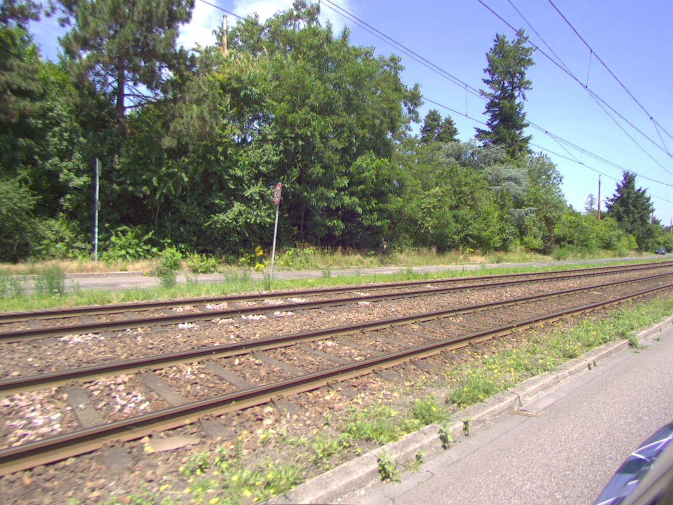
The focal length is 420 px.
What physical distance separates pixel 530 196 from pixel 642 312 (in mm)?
35697

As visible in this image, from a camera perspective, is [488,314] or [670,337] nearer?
[670,337]

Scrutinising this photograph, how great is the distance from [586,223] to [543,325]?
2076 inches

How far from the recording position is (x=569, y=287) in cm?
1527

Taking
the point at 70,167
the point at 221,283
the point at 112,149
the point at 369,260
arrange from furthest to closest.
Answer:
1. the point at 369,260
2. the point at 112,149
3. the point at 70,167
4. the point at 221,283

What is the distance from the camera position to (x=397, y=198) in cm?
2362

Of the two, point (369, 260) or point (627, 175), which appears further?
point (627, 175)

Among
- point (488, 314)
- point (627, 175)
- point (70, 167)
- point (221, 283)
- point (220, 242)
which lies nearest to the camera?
point (488, 314)

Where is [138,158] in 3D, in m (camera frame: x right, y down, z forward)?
(-7.88, -3.58, 16.06)

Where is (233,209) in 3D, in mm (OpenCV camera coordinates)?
(-4265, -1711, 17013)

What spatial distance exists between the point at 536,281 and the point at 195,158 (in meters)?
14.0

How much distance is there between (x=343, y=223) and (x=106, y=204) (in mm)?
11309

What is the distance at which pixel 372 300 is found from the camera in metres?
10.1

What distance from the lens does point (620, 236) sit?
63604 mm

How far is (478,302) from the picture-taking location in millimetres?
10777

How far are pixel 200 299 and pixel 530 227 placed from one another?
39.1 metres

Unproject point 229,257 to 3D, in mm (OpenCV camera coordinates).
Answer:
(-4724, 199, 18033)

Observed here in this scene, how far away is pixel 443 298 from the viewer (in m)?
11.0

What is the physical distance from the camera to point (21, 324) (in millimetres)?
6329

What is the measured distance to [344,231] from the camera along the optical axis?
23.1 m

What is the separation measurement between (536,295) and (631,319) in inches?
130

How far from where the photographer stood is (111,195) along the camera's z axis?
1513 centimetres

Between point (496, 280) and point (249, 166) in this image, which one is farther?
point (249, 166)
